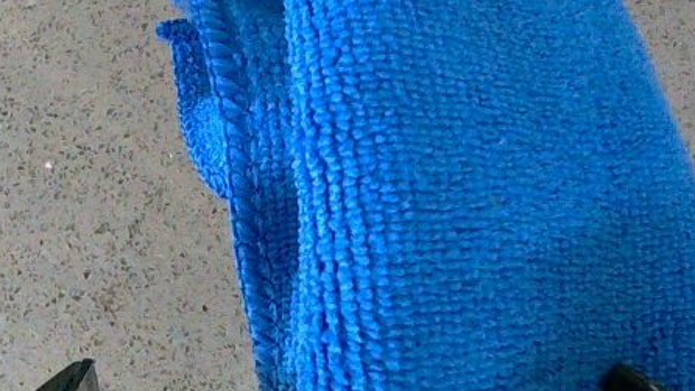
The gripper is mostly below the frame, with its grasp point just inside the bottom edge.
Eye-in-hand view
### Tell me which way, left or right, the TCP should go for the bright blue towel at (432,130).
Right

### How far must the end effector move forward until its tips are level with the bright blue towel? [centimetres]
0.9 cm

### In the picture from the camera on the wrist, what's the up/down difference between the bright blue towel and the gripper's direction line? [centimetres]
Up 4.1 cm

